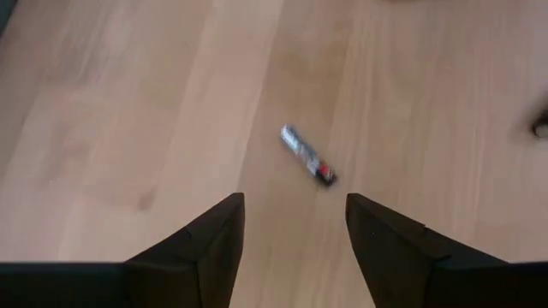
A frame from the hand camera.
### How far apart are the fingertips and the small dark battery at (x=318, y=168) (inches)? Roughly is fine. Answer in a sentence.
The small dark battery at (x=318, y=168) is located 2 inches from the end effector's fingertips.

